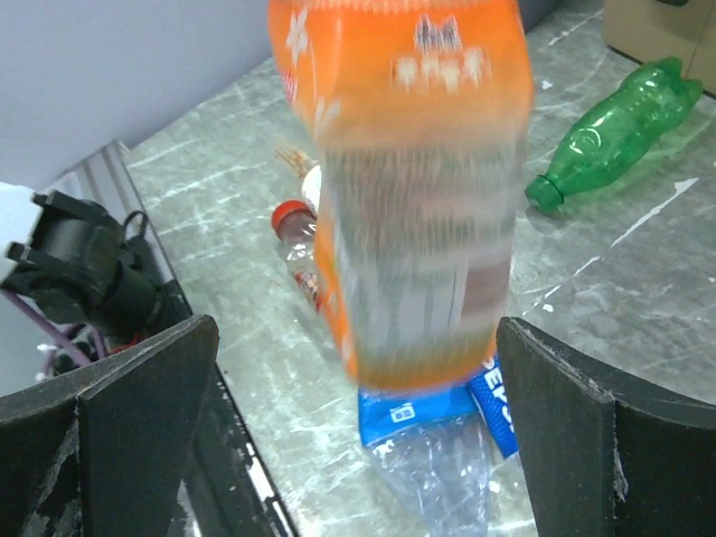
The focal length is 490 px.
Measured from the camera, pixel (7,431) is 2.7 inches away.
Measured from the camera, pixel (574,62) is 19.9 inches away.
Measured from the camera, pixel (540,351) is 4.3 inches away.
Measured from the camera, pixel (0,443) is 2.6 inches away.
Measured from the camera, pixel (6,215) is 14.1 inches away.
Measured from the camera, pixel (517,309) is 15.3 inches away.
